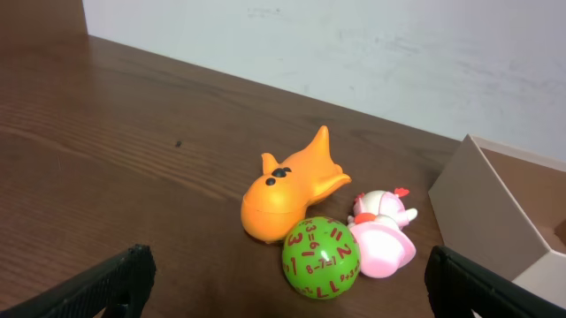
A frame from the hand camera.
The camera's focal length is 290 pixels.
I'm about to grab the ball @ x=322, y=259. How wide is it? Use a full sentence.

From the image, the width of the ball @ x=322, y=259 is estimated at 6.1 centimeters.

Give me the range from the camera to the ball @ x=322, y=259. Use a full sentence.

In this image, the depth of the ball @ x=322, y=259 is roughly 21.3 centimeters.

